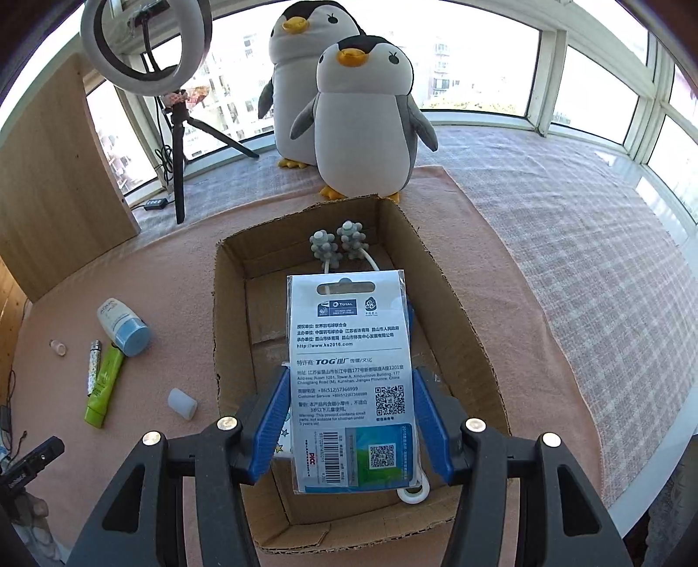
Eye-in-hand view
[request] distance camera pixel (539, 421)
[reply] Pixel (539, 421) sits about 17.6 cm away.
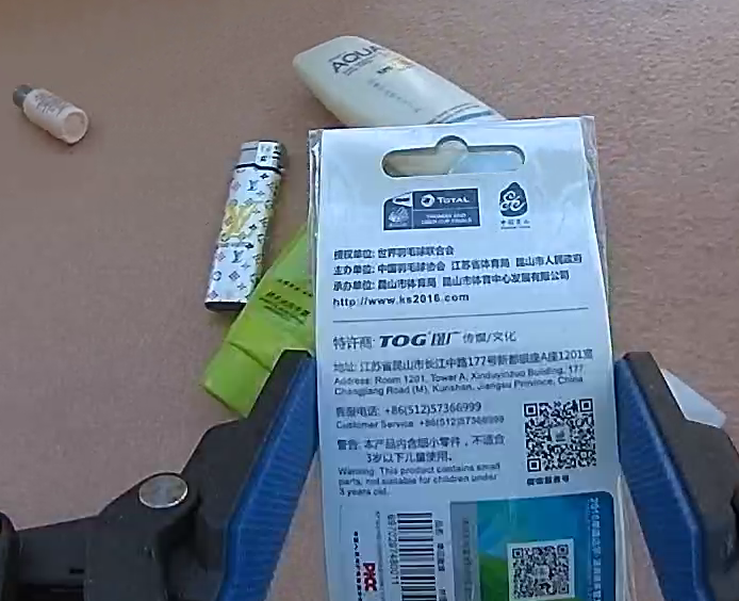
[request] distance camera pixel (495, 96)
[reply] Pixel (495, 96) sits about 28.5 cm away.
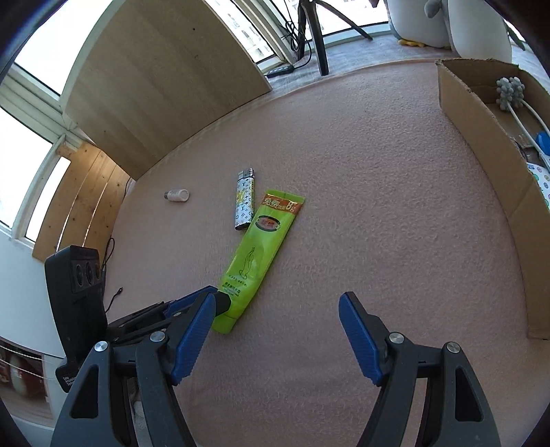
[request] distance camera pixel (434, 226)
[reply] Pixel (434, 226) sits about 13.2 cm away.
